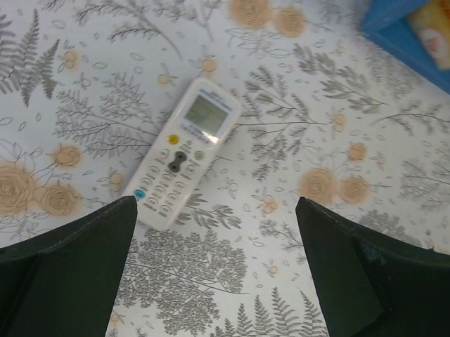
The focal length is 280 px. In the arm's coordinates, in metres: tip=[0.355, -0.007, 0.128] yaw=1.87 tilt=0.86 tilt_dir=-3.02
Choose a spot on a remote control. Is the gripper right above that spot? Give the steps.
Remote control: at (180, 156)
Spot straight below the gripper: (197, 188)
Error right in the image ≈ -0.015 m
Error up in the image ≈ 0.028 m
Image right, in the arm's axes = (cos(yaw), sin(yaw)) = (cos(1.87), sin(1.87)) = (-0.295, 0.956)
Image up, in the arm's axes = (-sin(yaw), cos(yaw)) = (-0.956, -0.295)
Move = error right · image right + error up · image up = -0.015 · (-0.295, 0.956) + 0.028 · (-0.956, -0.295) = (-0.022, -0.023) m
New position = tip + move = (0.355, -0.007) + (-0.022, -0.023) = (0.333, -0.030) m
Distance to move = √((-0.022)² + (-0.023)²) = 0.032 m
Lined up (within 0.02 m)? 0.032 ≥ 0.02, so no
